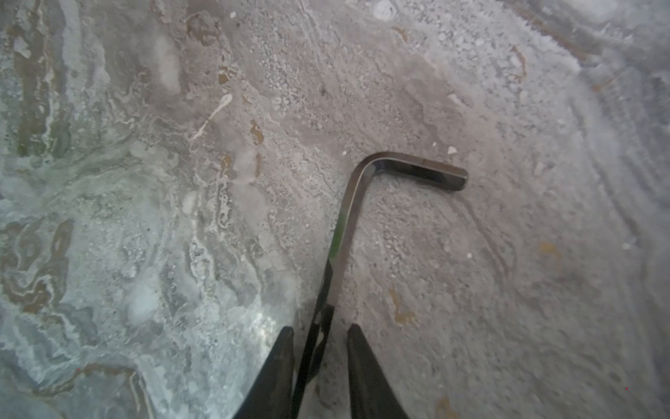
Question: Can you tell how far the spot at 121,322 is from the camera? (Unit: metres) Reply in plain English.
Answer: It's roughly 0.11 m from the lens.

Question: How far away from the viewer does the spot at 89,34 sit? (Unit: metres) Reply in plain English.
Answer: 0.13 m from the camera.

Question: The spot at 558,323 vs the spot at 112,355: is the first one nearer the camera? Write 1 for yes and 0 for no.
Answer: 1

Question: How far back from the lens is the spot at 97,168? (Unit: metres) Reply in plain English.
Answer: Approximately 0.12 m.

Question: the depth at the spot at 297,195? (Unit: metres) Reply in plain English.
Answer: It's roughly 0.11 m from the lens.

